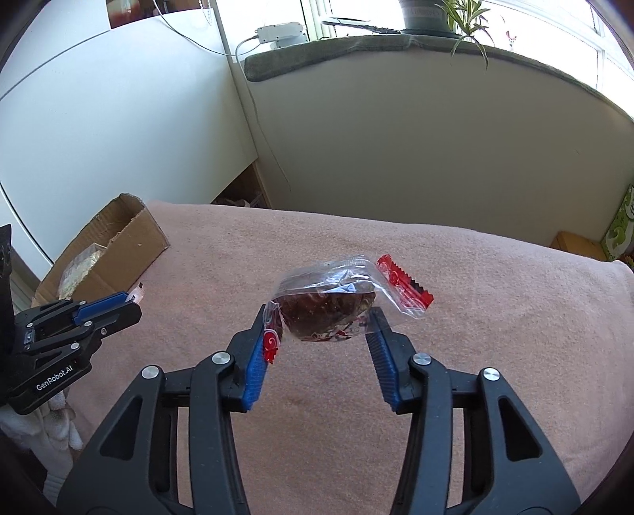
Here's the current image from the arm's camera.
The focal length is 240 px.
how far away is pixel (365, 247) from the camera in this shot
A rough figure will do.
215 millimeters
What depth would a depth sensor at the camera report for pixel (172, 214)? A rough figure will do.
323 millimeters
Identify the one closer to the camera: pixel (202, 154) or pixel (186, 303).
Pixel (186, 303)
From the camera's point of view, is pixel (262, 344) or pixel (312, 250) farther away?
Pixel (312, 250)
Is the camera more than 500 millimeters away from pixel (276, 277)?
No
